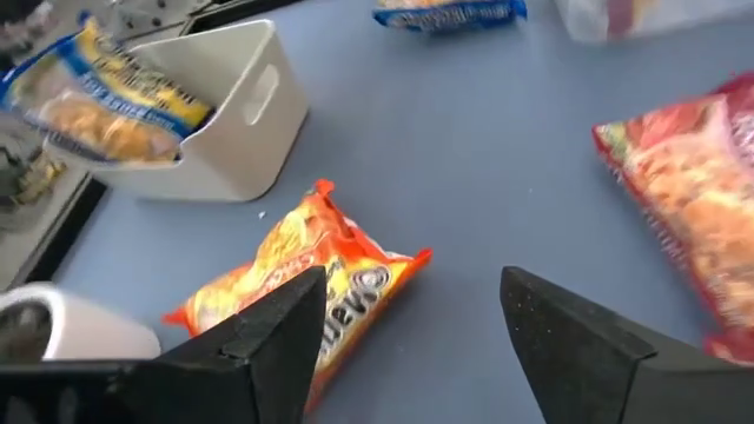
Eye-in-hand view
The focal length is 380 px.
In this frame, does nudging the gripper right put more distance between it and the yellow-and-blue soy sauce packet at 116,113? yes
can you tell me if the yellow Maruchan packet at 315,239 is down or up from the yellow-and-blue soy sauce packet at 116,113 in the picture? down
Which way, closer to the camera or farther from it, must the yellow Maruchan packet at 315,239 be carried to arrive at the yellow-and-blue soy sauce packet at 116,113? farther
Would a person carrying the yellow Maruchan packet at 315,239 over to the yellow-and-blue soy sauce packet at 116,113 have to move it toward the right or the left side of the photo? left
